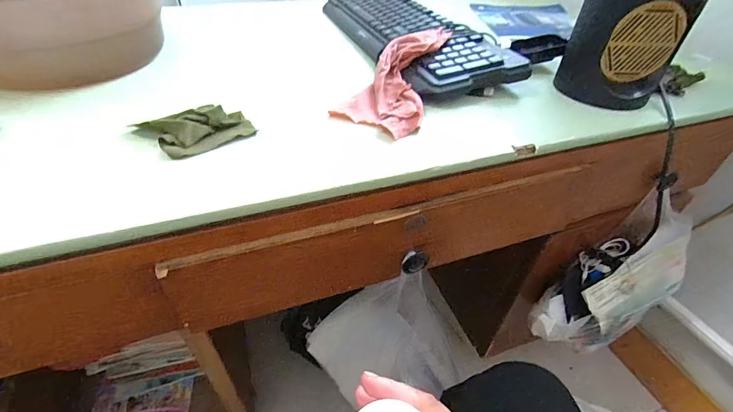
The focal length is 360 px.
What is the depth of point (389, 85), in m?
0.448
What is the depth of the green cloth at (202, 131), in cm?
37.8
